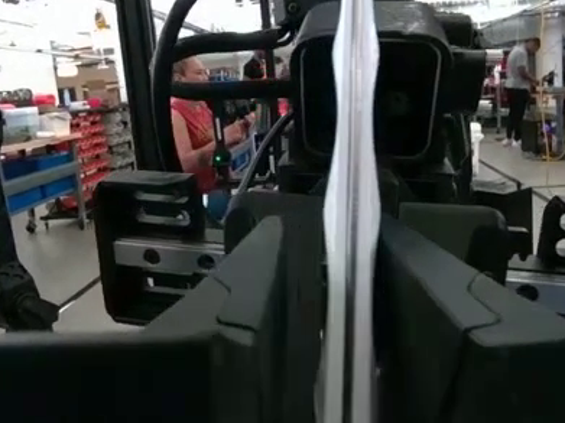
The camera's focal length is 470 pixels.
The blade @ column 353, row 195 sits 8.7 cm from the camera.
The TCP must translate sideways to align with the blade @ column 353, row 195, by 0.4 cm to the right.
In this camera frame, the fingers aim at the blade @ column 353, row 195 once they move up.
